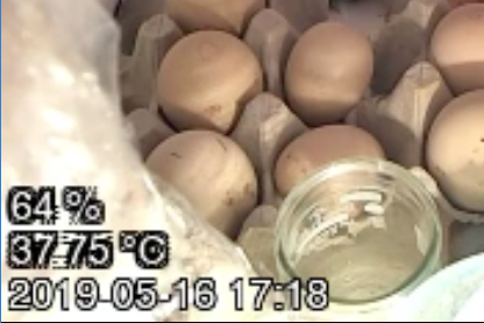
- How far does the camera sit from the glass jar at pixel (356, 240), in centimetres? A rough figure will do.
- Its depth is about 67 cm.
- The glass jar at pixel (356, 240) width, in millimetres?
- I'd say 66 mm.
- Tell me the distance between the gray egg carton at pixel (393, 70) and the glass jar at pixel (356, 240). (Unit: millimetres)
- It comes to 123 mm.
